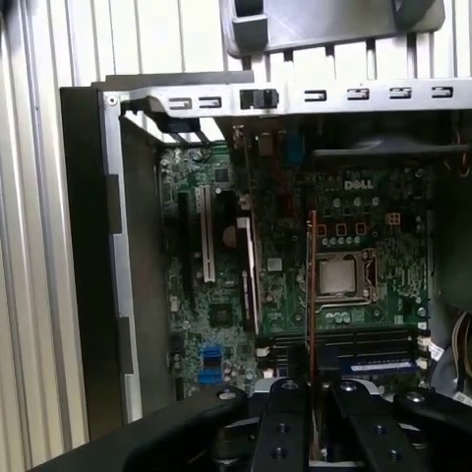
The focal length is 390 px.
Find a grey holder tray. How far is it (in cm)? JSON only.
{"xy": [255, 25], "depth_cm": 32.5}
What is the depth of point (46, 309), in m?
0.37
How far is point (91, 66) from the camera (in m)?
0.35
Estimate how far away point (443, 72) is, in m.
0.37
